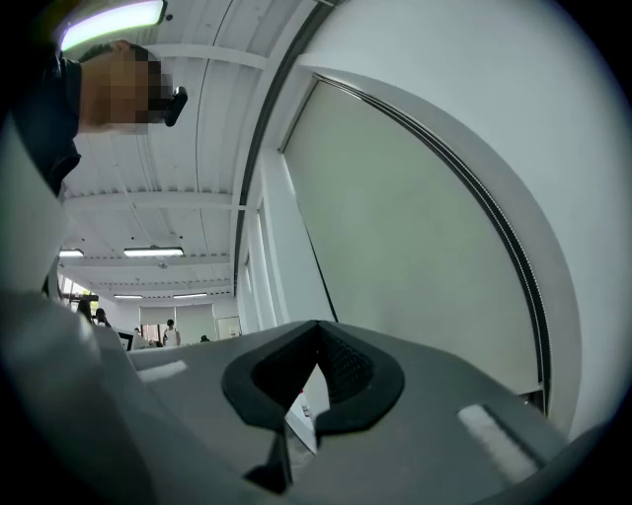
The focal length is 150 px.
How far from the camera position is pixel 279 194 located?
95.0 centimetres

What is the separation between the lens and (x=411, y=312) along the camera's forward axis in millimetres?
406

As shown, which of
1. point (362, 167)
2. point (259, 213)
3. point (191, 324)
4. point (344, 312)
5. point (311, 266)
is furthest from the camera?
point (191, 324)

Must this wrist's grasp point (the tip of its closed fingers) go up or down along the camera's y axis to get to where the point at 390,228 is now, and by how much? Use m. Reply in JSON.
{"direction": "up", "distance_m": 0.131}

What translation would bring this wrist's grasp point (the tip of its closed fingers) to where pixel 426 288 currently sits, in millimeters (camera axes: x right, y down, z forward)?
(308, 52, 266)

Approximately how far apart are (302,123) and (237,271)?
383.4 centimetres

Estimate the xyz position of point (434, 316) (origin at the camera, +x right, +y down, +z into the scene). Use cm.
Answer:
(32.1, 18.3, 34.8)

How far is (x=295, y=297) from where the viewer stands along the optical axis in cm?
67.1

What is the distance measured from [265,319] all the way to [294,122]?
1748mm

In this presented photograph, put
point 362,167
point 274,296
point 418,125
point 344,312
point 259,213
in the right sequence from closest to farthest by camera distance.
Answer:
point 418,125 → point 362,167 → point 344,312 → point 274,296 → point 259,213

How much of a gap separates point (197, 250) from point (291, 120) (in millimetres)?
3034

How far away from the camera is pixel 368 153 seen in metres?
0.504

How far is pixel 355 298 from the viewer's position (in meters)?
0.601

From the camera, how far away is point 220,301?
5265 millimetres

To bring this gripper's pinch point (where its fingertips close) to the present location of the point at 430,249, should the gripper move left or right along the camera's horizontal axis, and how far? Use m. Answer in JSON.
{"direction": "right", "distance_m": 0.310}

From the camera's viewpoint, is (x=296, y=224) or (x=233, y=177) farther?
(x=233, y=177)

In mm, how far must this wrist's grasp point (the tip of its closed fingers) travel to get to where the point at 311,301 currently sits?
625

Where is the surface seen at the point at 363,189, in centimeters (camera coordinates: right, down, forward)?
(16.4, -24.2, 54.3)

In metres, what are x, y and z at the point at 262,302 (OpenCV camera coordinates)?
(-0.574, 0.487, 1.345)

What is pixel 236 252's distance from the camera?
9.771 feet

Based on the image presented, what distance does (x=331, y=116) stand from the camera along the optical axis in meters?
0.658

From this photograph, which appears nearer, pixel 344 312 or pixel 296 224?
pixel 344 312

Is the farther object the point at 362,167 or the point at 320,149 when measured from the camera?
the point at 320,149

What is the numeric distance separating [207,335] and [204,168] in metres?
6.467

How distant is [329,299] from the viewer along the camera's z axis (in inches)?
29.25

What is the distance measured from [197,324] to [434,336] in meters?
7.514

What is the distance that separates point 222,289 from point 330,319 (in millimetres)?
5645
